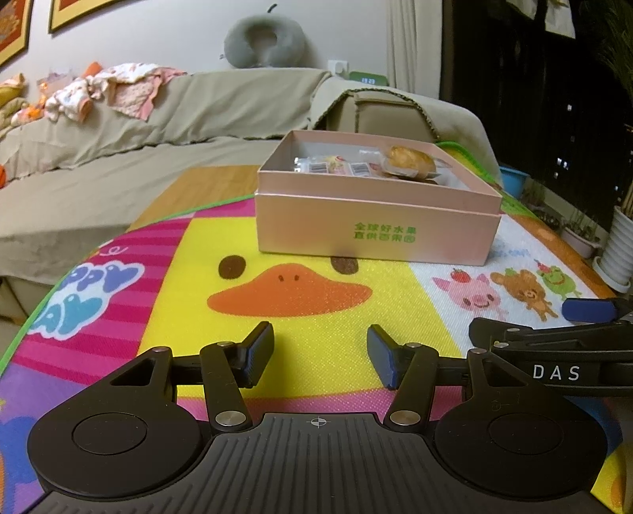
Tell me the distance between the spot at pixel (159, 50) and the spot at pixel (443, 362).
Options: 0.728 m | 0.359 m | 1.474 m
1.474 m

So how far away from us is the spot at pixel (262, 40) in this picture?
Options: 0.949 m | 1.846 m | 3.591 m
0.949 m

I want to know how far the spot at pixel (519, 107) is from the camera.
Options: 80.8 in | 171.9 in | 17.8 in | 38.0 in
80.8 in

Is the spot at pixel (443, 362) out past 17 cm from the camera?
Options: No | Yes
No

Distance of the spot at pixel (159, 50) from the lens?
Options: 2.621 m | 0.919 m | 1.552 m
0.919 m

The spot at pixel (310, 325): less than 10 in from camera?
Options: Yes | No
Yes

